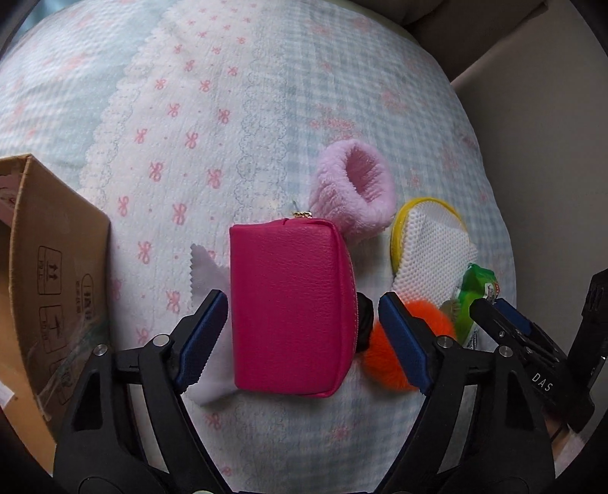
From the viewpoint of this photo, the spot at pixel column 277, row 347 is 11 centimetres away.
Relative to the camera, the spot at pixel column 470, row 338 sits at a depth of 16 centimetres.
Measured point to point, the spot at pixel column 228, row 352 and the spot at pixel column 277, row 347 are 5 centimetres apart.
Looking at the spot at pixel column 198, row 227 and the spot at pixel column 386, row 231, the one further back is the spot at pixel column 386, row 231.
Between the spot at pixel column 485, row 135 and the spot at pixel column 228, row 352, the lens is nearest to the spot at pixel column 228, row 352.
The spot at pixel column 473, row 185 lies at roughly 27 centimetres from the camera.
